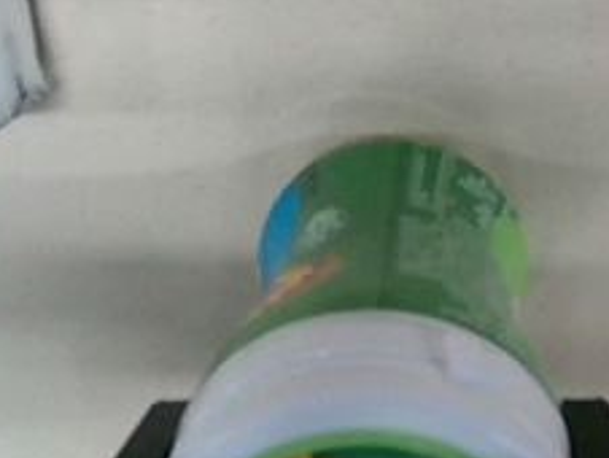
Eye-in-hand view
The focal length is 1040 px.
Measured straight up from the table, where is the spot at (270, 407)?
approx. 8.3 cm
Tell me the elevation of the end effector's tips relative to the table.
approx. 5.6 cm
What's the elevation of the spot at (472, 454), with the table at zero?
approx. 8.4 cm
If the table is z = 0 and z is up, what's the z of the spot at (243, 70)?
approx. 0.0 cm
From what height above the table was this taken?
approx. 18.0 cm
